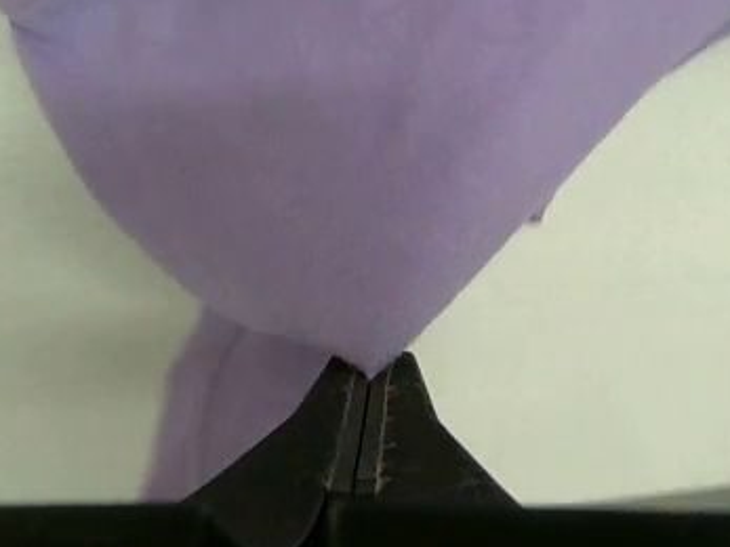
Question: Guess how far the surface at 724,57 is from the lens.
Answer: 0.253 m.

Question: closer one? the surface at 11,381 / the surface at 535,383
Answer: The surface at 11,381.

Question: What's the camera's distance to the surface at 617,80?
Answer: 0.249 m.

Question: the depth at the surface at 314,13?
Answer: 0.228 m.

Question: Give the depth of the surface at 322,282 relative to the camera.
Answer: 0.255 m.

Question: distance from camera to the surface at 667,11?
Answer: 0.243 m.

